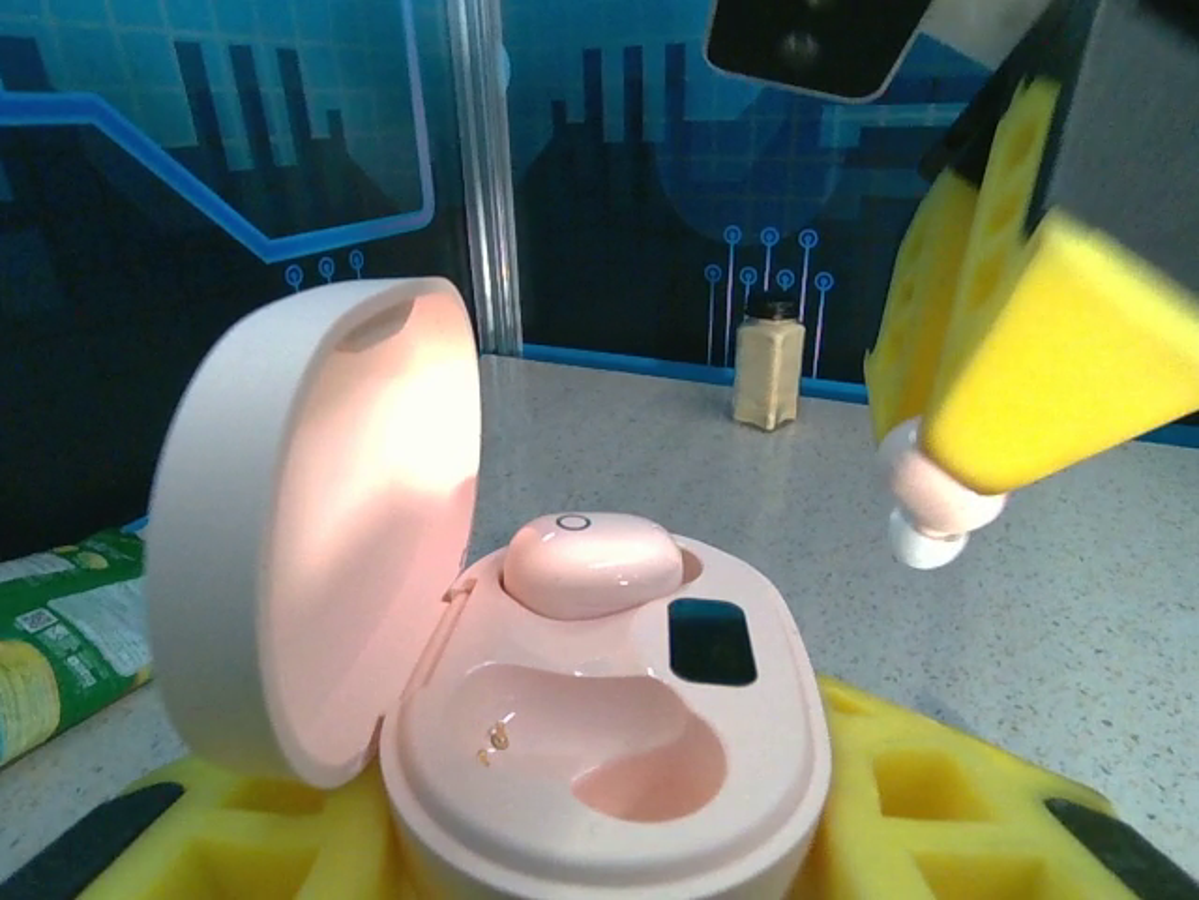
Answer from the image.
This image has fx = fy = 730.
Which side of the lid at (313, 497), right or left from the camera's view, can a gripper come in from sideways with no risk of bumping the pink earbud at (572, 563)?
left
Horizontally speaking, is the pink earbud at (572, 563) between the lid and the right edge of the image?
yes
